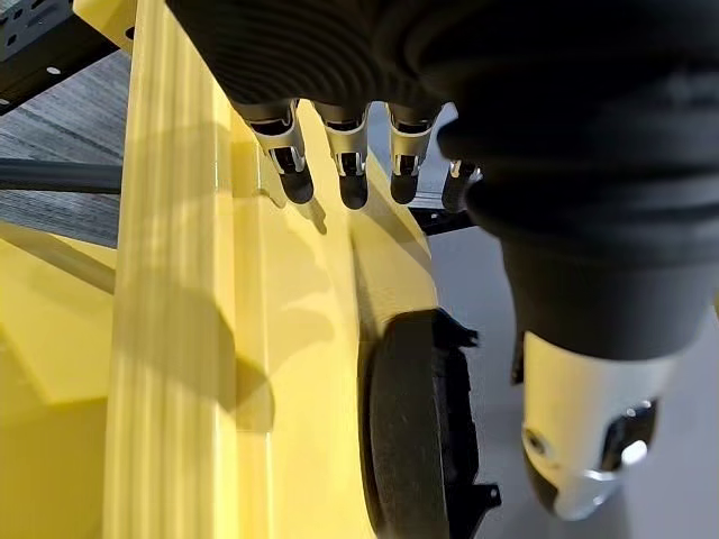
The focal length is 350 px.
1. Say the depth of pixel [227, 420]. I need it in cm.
10.7 centimetres
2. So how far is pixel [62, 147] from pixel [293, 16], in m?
0.794 metres
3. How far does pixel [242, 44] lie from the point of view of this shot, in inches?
2.7 inches
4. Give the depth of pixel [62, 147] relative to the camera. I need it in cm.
62.0 centimetres
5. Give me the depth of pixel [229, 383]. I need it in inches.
4.3 inches
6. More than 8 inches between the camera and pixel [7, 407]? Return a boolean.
true
